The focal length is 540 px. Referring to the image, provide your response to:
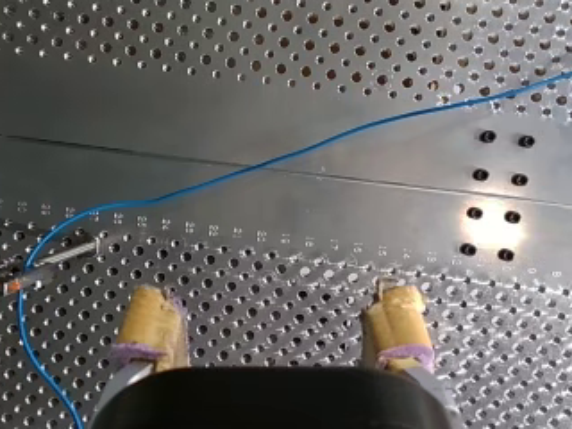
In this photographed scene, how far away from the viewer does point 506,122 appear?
43.1 cm

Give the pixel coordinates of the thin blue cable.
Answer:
(317,147)

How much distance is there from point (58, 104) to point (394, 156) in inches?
10.76

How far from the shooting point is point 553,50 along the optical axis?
42.6cm

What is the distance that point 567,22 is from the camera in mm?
424

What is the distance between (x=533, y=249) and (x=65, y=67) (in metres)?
0.402

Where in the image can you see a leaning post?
[61,256]

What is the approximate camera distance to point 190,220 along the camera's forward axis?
1.443 feet

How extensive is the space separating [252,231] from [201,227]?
43 millimetres

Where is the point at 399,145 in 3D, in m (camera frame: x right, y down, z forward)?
(0.090, -0.055, 0.433)

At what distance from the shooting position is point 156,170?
17.19 inches

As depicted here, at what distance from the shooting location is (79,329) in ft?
1.468

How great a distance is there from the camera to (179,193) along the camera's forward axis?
42.7 cm

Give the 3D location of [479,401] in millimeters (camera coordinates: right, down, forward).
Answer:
(160, 155, 449)

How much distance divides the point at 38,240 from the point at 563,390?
451mm

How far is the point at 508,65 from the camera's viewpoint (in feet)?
1.402
